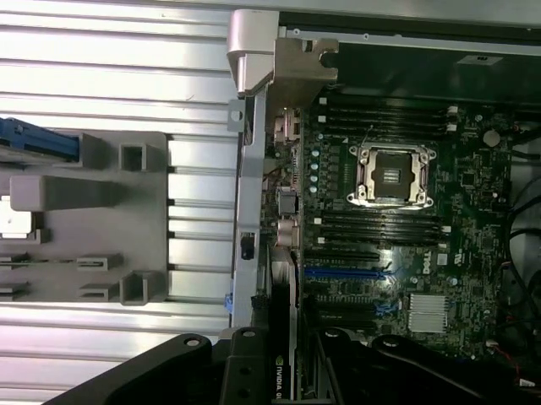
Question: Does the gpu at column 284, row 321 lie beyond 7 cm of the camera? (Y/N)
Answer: Y

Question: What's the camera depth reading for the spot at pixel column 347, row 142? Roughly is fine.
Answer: 38 cm

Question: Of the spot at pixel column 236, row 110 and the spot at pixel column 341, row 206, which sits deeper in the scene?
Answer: the spot at pixel column 341, row 206

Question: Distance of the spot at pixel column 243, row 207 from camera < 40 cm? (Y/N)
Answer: Y

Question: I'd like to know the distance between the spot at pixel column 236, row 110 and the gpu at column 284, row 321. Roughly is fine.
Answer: 17 cm

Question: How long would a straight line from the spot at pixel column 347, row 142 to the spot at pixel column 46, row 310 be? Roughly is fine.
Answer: 42 cm

